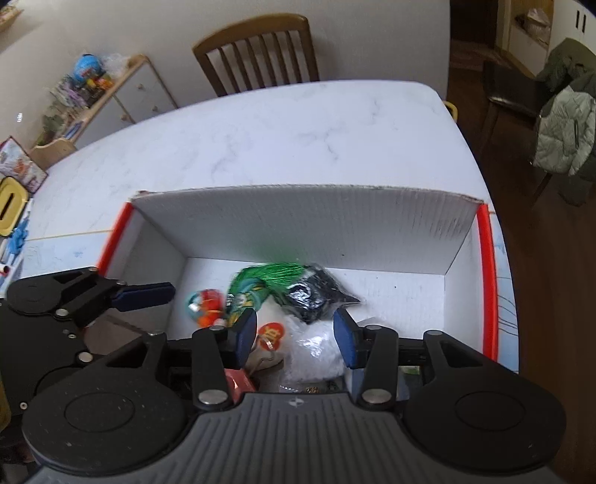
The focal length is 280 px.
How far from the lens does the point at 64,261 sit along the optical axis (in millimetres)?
380

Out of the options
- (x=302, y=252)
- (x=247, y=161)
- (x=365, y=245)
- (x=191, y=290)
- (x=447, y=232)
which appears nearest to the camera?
(x=447, y=232)

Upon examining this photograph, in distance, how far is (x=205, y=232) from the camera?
0.244 m

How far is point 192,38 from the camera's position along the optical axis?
85.0cm

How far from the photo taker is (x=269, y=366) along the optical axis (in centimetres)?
20.4

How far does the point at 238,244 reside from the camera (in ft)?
0.830

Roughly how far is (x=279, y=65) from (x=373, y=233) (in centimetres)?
100.5

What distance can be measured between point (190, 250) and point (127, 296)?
0.123 m

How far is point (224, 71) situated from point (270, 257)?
1015 mm

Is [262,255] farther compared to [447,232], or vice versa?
[262,255]

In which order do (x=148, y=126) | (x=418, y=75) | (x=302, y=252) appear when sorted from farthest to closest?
(x=418, y=75)
(x=148, y=126)
(x=302, y=252)

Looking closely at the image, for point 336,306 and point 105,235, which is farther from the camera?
point 105,235

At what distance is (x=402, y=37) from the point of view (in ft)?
2.583

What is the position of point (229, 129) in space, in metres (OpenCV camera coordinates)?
(-0.106, -0.193, 0.411)

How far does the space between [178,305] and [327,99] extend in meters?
0.360

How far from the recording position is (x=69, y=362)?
0.301ft

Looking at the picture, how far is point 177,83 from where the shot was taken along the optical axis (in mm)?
1052

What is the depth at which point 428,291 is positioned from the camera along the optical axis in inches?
8.67

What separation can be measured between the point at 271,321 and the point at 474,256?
149 millimetres

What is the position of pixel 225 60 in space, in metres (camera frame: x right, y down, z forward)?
(-0.269, -0.726, 0.870)

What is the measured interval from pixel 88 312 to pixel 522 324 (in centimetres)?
119.8

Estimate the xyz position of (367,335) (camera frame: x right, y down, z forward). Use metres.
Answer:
(0.027, 0.032, 0.098)

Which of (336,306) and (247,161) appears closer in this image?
(336,306)
